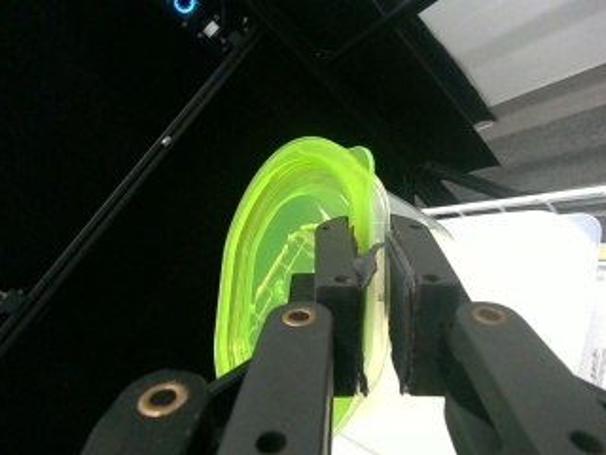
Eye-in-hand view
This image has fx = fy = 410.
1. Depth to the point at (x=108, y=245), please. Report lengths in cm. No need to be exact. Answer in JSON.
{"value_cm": 103}
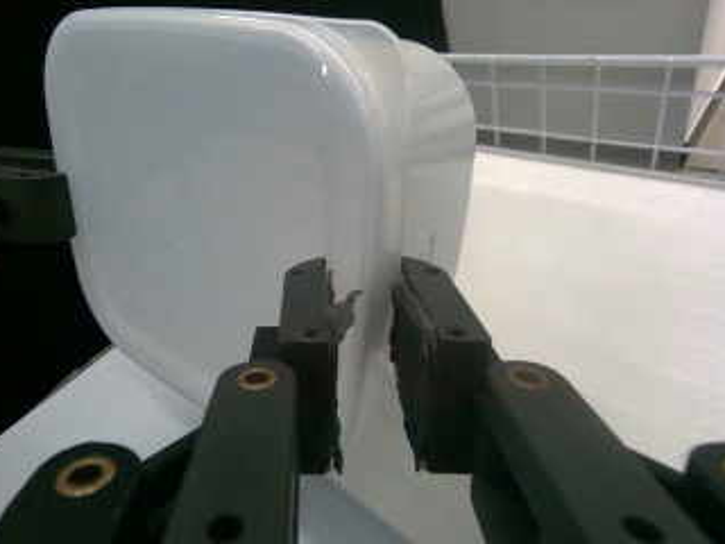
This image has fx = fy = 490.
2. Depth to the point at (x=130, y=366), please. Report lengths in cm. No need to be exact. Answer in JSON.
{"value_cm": 51}
